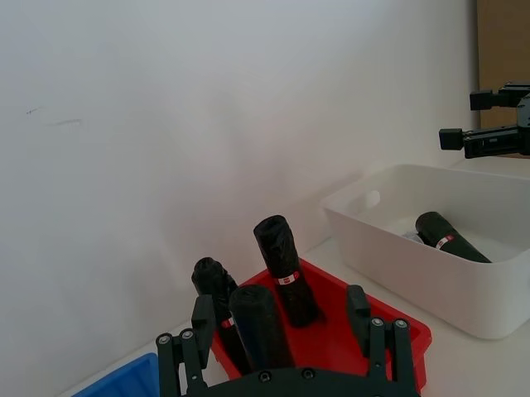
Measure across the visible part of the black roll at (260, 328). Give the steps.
Physical size ≈ 3.8 cm
Opposite edges: (240, 336), (281, 321)
Apparent size = √((281 - 240)² + (336 - 321)²) = 44 px
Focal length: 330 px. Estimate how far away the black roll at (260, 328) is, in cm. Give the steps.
Depth = focal length × physical size / apparent size = 330 × 3.8 / 44 = 28.5 cm
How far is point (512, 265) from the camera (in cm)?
30.2
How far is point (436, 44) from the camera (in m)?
0.723
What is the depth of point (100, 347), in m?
0.487
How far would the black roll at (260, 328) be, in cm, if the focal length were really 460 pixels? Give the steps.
Depth = focal length × physical size / apparent size = 460 × 3.8 / 44 = 39.7 cm
